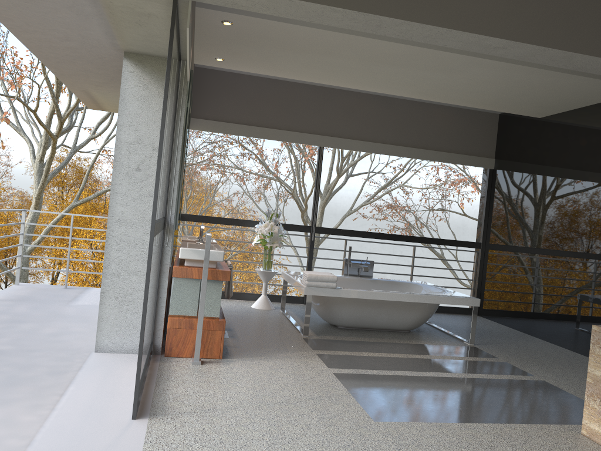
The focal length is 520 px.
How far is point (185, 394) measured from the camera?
328 centimetres

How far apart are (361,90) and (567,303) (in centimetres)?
371

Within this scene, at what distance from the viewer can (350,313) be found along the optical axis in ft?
18.4

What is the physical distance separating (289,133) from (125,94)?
328 centimetres

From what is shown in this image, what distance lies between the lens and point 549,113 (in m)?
6.46

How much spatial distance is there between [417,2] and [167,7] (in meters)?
1.42

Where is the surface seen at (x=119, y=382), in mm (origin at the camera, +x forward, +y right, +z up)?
(3385, -1178, -1055)

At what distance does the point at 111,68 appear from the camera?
4530mm

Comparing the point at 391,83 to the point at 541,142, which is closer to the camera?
the point at 391,83

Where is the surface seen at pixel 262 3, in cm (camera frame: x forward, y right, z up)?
(281, -21, 117)

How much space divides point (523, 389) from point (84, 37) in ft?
14.0

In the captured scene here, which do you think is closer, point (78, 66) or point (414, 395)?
point (414, 395)

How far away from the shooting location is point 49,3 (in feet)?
10.3

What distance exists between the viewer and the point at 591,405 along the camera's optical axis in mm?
3224

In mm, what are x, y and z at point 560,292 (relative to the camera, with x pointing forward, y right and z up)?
(6098, 3043, -842)

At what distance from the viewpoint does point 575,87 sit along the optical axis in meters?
5.30

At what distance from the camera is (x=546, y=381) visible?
4.44m

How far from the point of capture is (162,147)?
2845 millimetres

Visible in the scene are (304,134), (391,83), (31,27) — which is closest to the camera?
(31,27)

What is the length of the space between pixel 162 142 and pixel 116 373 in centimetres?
171

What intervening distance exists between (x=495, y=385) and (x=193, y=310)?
2.48m

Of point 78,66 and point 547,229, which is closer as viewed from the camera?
point 78,66

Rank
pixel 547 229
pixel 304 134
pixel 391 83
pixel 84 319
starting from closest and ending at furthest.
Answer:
pixel 84 319 → pixel 391 83 → pixel 547 229 → pixel 304 134
